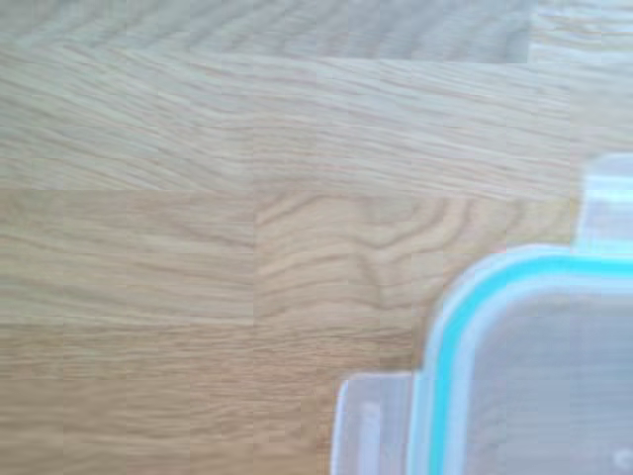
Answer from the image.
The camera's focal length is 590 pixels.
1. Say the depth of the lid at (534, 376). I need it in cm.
23.4 cm
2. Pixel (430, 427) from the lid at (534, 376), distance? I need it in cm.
4.5 cm
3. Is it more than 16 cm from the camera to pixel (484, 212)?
yep
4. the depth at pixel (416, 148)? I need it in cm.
22.5 cm
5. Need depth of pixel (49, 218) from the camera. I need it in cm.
21.9 cm
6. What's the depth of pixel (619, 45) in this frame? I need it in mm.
226 mm
